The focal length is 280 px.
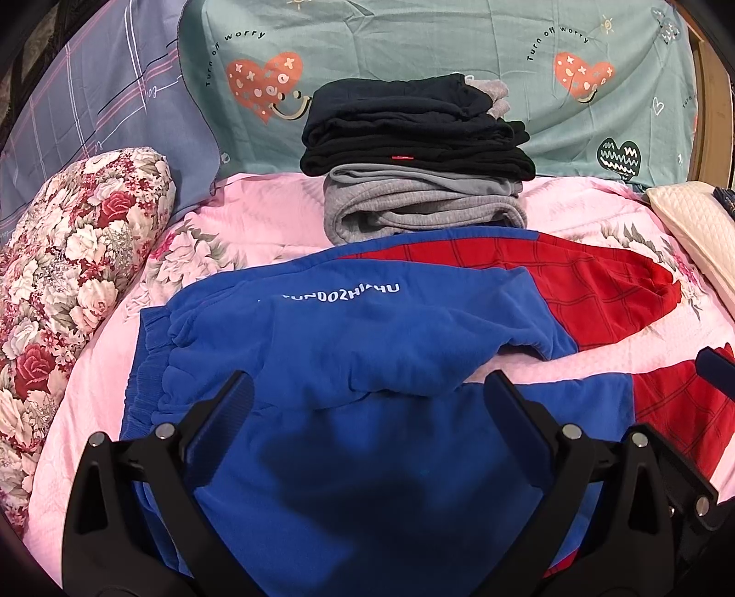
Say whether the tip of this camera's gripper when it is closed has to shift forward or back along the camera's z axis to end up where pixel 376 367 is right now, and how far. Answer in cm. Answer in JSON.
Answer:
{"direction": "forward", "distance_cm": 3.7}

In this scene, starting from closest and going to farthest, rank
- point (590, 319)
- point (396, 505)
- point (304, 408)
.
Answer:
point (396, 505)
point (304, 408)
point (590, 319)

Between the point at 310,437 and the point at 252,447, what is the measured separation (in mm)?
41

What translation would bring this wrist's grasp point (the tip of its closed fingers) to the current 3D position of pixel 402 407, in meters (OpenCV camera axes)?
(0.023, 0.039, 0.041)

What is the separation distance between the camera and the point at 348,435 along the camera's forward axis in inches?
6.38

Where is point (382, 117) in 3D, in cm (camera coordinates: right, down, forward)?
(1.5, -17.1, 23.7)

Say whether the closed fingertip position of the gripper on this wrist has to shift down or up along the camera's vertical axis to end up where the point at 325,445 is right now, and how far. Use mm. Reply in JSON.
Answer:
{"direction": "down", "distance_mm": 60}

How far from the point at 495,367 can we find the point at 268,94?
0.519m

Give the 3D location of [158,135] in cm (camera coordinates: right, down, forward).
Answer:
(-40.8, -30.8, 37.6)

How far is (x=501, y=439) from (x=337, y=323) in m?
0.143

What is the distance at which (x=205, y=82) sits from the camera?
0.366 metres

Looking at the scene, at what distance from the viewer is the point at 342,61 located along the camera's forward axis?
34.4 cm

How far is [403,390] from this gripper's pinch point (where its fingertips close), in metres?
0.049

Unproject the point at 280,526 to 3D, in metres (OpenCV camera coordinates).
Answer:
(-0.050, 0.135, 0.117)

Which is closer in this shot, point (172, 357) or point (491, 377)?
point (491, 377)

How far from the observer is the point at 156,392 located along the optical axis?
18.1cm

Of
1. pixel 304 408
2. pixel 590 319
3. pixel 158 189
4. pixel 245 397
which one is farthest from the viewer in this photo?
pixel 158 189

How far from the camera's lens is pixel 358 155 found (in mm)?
256

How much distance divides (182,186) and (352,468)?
1.784 feet

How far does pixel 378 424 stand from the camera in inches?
6.53

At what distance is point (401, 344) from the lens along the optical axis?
17.8 centimetres

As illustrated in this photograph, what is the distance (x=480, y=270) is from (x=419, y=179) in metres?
0.110

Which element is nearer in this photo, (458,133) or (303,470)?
(303,470)

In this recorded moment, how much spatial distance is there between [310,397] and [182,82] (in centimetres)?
56.7

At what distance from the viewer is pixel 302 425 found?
16.7cm

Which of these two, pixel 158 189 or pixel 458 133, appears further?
pixel 158 189

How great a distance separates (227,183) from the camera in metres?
0.427
